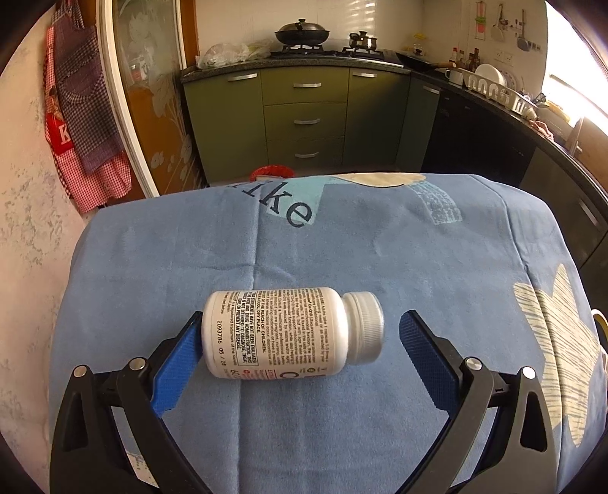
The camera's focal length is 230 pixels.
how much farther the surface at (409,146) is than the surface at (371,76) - 25 centimeters
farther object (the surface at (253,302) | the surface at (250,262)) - the surface at (250,262)
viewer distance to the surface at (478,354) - 11 centimeters
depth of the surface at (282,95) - 101 centimeters
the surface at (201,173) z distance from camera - 130 centimeters
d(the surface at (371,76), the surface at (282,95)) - 51 centimeters
